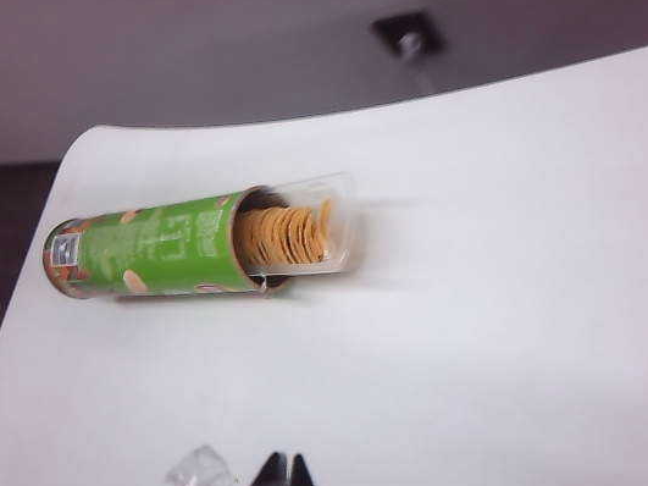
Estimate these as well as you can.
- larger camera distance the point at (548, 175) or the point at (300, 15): the point at (300, 15)
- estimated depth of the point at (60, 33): 107.5 cm
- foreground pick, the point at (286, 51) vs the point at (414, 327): the point at (414, 327)
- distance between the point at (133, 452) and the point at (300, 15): 66.0 cm
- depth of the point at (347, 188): 39.4 cm
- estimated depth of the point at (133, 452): 41.6 cm
